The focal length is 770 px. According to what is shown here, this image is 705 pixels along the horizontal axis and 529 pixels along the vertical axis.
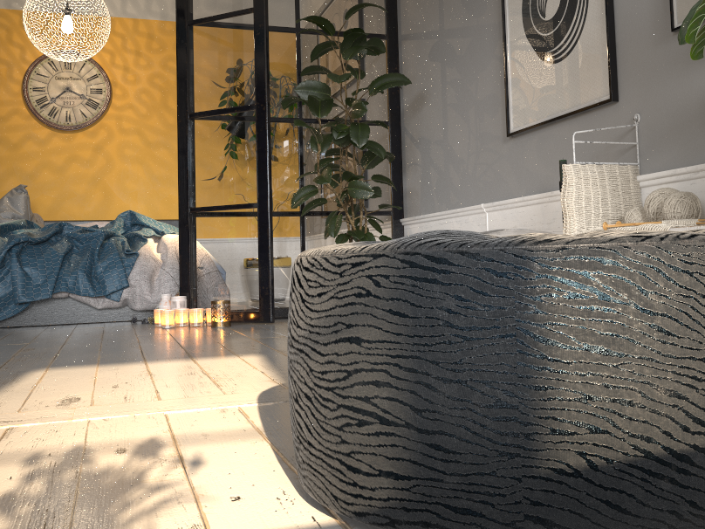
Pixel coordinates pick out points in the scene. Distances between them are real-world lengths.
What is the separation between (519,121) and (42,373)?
7.22ft

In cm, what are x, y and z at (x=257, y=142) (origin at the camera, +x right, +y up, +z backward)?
(-53, 68, -429)

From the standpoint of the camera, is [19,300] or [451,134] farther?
[19,300]

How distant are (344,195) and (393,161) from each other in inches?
28.5

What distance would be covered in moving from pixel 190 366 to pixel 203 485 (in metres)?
1.46

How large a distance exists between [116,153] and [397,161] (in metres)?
3.19

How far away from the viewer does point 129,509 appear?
1.06 metres

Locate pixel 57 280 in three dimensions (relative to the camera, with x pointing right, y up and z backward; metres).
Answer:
(-1.77, -0.09, -4.73)

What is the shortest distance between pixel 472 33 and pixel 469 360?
341cm

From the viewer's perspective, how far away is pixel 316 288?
3.17 ft

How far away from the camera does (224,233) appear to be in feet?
14.5

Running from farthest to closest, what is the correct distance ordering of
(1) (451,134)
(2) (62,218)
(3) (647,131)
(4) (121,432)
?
(2) (62,218) > (1) (451,134) > (3) (647,131) > (4) (121,432)

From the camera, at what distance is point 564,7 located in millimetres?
3058

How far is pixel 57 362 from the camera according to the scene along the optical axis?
9.23ft

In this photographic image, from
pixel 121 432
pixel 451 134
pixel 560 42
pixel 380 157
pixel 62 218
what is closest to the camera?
pixel 121 432

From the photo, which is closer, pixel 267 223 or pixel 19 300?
pixel 267 223

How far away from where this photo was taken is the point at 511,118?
351 cm

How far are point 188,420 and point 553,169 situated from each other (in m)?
2.10

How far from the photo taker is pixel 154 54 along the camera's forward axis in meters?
7.10

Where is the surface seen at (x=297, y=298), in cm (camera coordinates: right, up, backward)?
(-7, -4, -102)

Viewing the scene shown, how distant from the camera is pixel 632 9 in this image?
2.68 meters

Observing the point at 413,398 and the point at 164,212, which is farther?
the point at 164,212

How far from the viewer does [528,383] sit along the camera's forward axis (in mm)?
784
